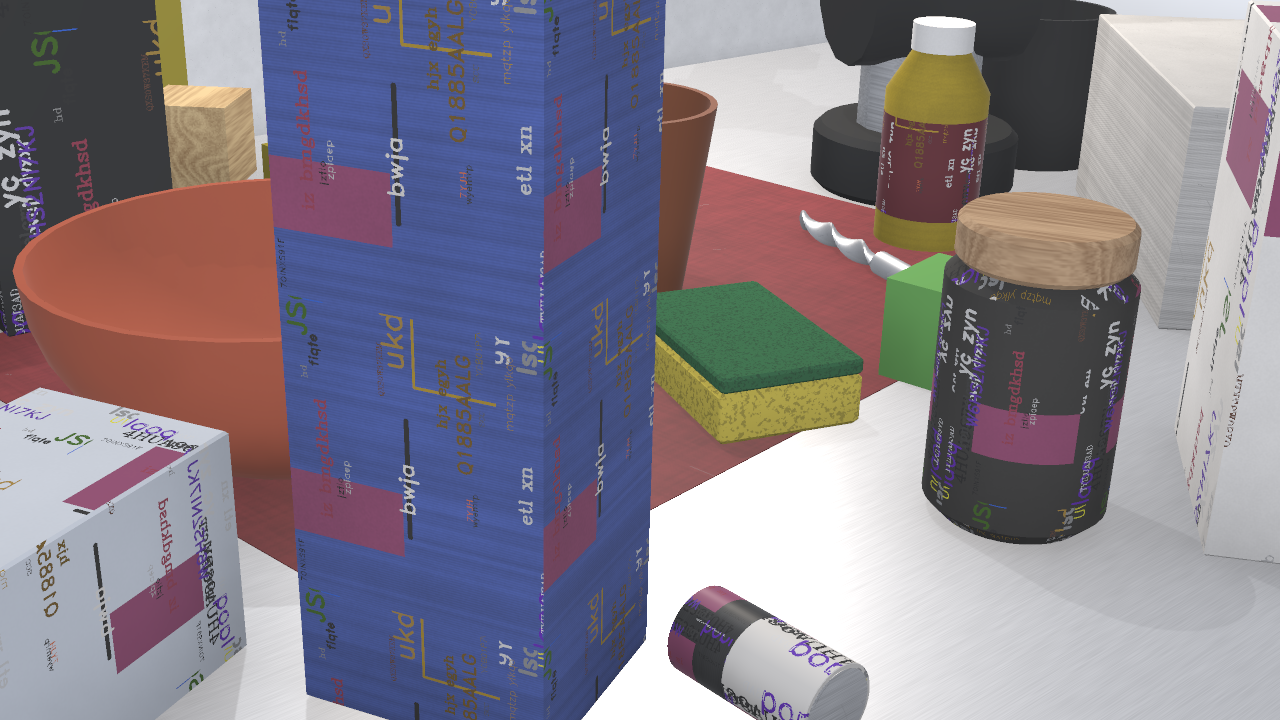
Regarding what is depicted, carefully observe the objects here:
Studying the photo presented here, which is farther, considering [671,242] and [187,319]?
[671,242]

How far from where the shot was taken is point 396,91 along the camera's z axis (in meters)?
0.34

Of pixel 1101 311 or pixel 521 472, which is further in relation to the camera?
pixel 1101 311

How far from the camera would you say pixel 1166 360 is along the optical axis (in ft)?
2.14

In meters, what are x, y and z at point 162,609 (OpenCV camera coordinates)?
(-0.123, 0.064, 0.401)

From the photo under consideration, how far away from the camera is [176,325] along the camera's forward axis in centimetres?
59.6

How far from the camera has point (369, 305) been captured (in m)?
0.36

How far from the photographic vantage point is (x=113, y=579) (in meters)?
0.38

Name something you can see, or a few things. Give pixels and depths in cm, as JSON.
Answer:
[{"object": "cube", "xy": [209, 134], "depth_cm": 82.6}, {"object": "battery", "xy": [763, 661], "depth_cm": 40.0}]

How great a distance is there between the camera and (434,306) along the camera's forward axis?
35.6 centimetres

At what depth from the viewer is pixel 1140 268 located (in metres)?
0.72

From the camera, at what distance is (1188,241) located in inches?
26.34

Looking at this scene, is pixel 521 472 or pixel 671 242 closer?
pixel 521 472

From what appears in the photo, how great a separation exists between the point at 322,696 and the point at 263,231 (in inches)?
10.05

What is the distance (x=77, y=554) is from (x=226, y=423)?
0.375ft

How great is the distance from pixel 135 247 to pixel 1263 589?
1.361 ft

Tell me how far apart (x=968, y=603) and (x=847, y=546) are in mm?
46

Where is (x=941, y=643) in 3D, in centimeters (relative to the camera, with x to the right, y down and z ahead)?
(8.7, 8.2, 45.0)
